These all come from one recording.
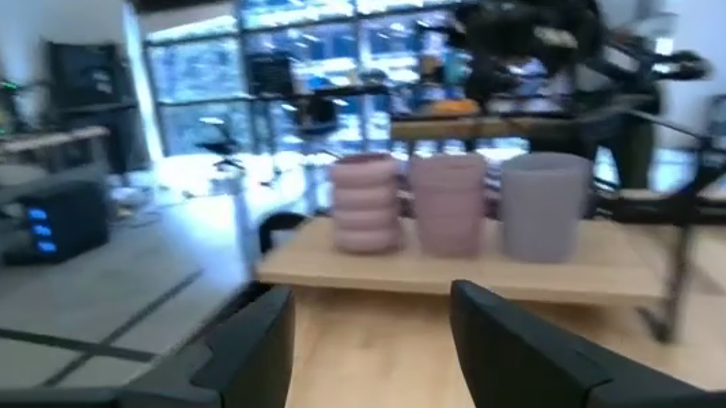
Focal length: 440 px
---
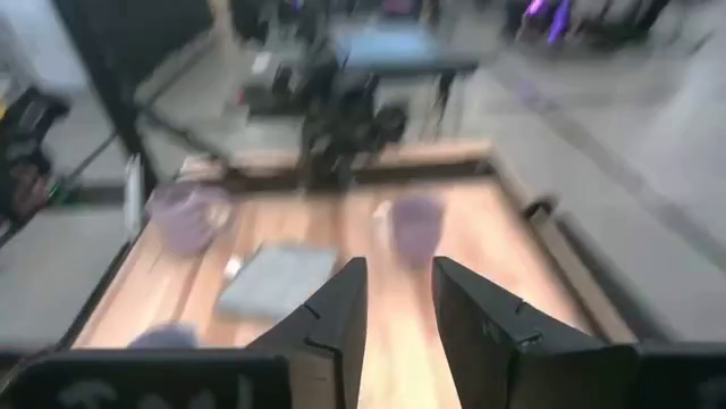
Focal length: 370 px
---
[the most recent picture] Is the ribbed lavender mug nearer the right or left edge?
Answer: left
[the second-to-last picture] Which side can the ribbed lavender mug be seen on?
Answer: right
